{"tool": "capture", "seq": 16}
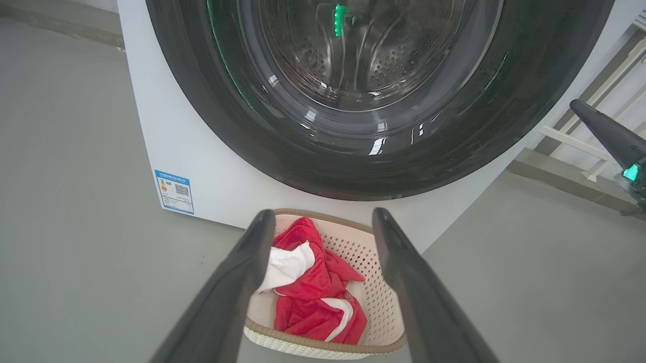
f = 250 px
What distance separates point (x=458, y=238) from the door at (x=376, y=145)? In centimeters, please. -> 60.8
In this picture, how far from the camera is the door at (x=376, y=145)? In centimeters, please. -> 37.9
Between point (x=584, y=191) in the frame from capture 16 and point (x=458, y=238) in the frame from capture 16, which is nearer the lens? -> point (x=458, y=238) in the frame from capture 16
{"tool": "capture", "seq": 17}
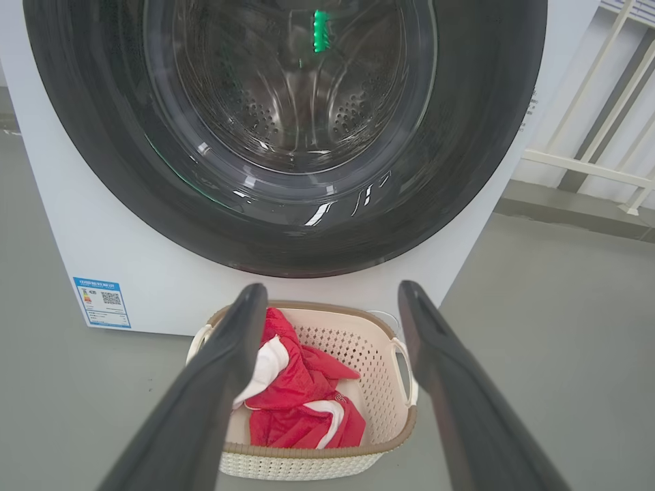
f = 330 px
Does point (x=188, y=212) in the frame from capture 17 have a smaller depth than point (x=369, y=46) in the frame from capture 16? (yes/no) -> No
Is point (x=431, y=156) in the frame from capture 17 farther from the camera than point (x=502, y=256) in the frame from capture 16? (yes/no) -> No
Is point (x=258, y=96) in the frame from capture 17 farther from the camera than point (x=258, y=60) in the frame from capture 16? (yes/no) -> Yes
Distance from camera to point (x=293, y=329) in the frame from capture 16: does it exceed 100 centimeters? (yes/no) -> No
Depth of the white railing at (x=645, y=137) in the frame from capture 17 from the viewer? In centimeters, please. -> 136.2
